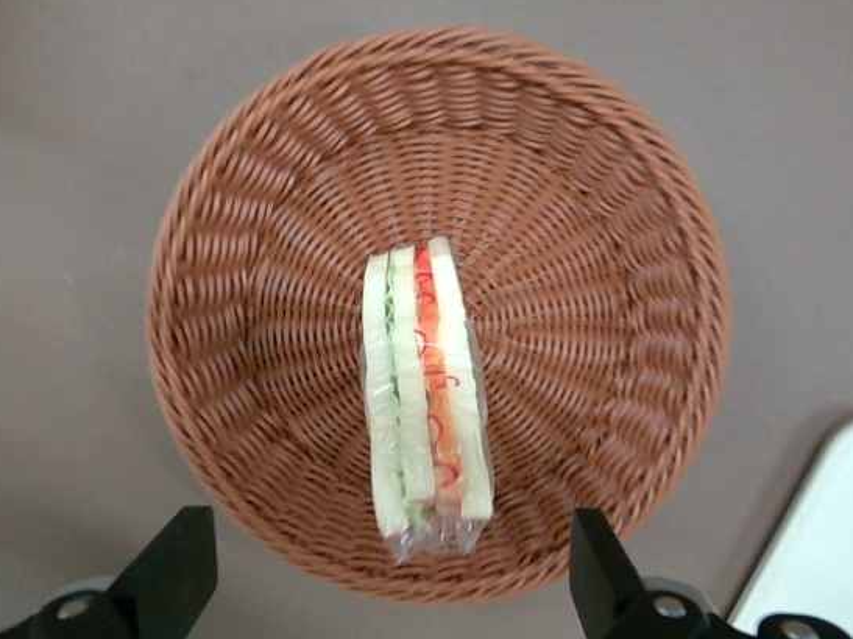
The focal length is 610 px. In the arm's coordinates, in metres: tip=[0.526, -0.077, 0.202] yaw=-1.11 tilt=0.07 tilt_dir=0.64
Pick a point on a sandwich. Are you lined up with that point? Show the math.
Sandwich: at (426, 395)
Spot straight below the gripper: (415, 425)
Gap right in the picture ≈ 0.004 m
Gap up in the picture ≈ 0.010 m
Picture right, in the arm's axes = (cos(yaw), sin(yaw)) = (cos(-1.11), sin(-1.11)) = (0.445, -0.896)
Picture up, in the arm's axes = (-sin(yaw), cos(yaw)) = (0.896, 0.445)
Move = gap right · picture right + gap up · picture up = 0.004 · (0.445, -0.896) + 0.010 · (0.896, 0.445) = (0.011, 0.001) m
Target = tip + move = (0.526, -0.077) + (0.011, 0.001) = (0.537, -0.076) m
Length of the move = √(0.011² + 0.001²) = 0.011 m
Lined up (within 0.02 m)? 0.011 < 0.02, so yes
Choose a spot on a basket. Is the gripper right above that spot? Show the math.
Basket: at (253, 254)
Spot straight below the gripper: (415, 425)
Gap right in the picture ≈ -0.096 m
Gap up in the picture ≈ 0.074 m
Picture right, in the arm's axes = (cos(yaw), sin(yaw)) = (cos(-1.11), sin(-1.11)) = (0.445, -0.896)
Picture up, in the arm's axes = (-sin(yaw), cos(yaw)) = (0.896, 0.445)
Move = gap right · picture right + gap up · picture up = -0.096 · (0.445, -0.896) + 0.074 · (0.896, 0.445) = (0.024, 0.119) m
Target = tip + move = (0.526, -0.077) + (0.024, 0.119) = (0.550, 0.042) m
Length of the move = √(0.024² + 0.119²) = 0.121 m
Lined up (within 0.02 m)? 0.121 ≥ 0.02, so no
